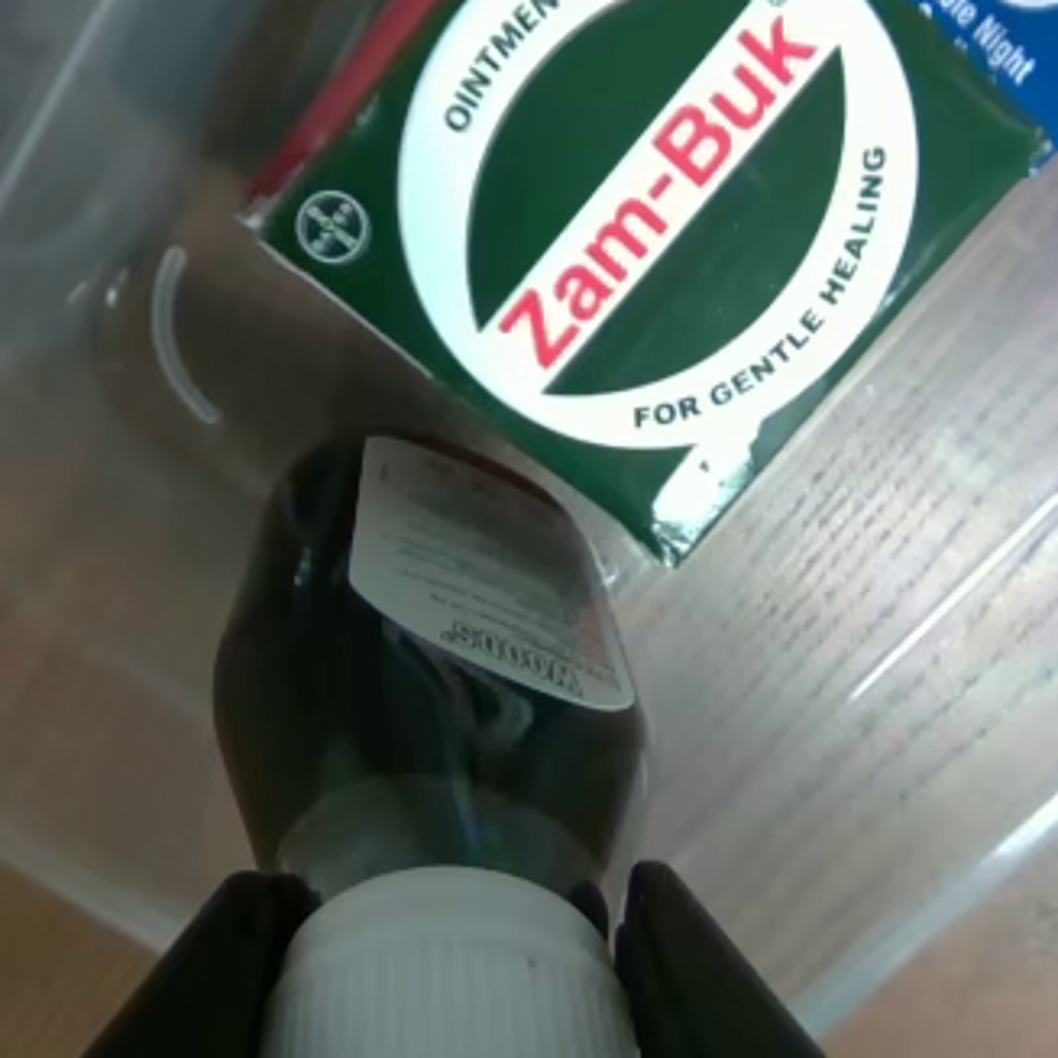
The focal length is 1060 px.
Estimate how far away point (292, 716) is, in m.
0.103
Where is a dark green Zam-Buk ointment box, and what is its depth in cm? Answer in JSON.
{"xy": [655, 176], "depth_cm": 11.1}
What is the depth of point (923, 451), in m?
0.192
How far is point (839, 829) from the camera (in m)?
0.223
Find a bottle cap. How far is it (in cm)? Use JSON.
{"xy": [448, 1024], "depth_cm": 7.2}
